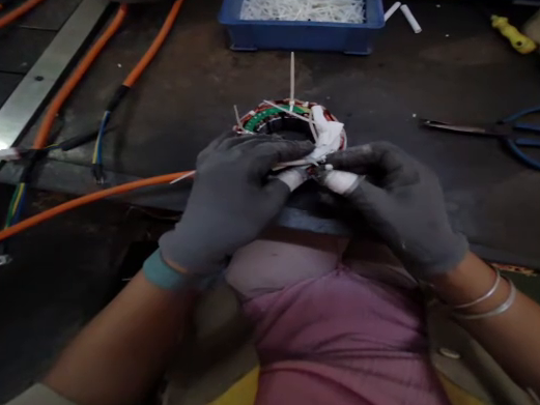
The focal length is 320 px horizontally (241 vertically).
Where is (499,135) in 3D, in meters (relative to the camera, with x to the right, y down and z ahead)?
(0.268, -0.101, 0.345)

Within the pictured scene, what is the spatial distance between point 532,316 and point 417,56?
38.2cm

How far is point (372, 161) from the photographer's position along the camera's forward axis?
25.0cm

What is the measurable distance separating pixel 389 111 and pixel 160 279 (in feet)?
1.065

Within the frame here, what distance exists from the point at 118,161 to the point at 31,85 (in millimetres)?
190

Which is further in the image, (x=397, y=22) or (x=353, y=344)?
(x=397, y=22)

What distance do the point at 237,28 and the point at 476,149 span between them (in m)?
0.344

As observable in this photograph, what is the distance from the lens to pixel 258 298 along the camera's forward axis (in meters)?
0.434

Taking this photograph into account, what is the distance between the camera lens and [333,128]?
304 mm

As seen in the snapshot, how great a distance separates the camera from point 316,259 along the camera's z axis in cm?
47.5

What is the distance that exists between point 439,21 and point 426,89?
15.0cm

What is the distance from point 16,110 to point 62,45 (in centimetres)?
13.1

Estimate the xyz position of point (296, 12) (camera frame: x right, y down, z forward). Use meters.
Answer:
(0.034, -0.326, 0.365)

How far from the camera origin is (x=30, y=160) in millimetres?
395

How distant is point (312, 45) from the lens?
1.209ft

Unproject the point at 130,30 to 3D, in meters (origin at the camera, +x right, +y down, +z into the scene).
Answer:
(-0.197, -0.319, 0.417)

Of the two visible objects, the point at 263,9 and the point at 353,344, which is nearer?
the point at 353,344

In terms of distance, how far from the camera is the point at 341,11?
37.2 cm

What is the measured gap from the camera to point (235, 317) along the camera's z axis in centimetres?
40.7

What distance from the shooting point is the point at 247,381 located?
25.2 cm
